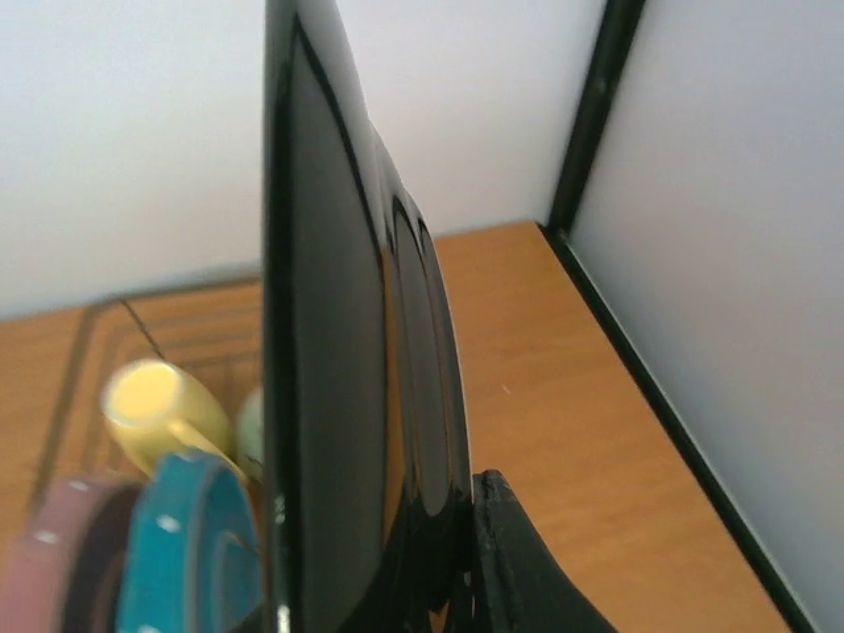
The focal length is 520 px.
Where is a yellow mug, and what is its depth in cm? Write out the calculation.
Location: (160, 409)
Edge pixels: (105, 414), (228, 420)
Size in the image = √((228 − 105)² + (420 − 414)²) = 123 px
Physical size ≈ 9.5 cm
Depth = focal length × physical size ÷ size in the image = 520 × 9.5 ÷ 123 = 40.2 cm
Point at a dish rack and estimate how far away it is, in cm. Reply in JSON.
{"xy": [203, 329], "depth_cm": 58.2}
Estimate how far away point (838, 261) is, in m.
0.364
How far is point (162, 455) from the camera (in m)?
0.393
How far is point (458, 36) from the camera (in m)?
0.493
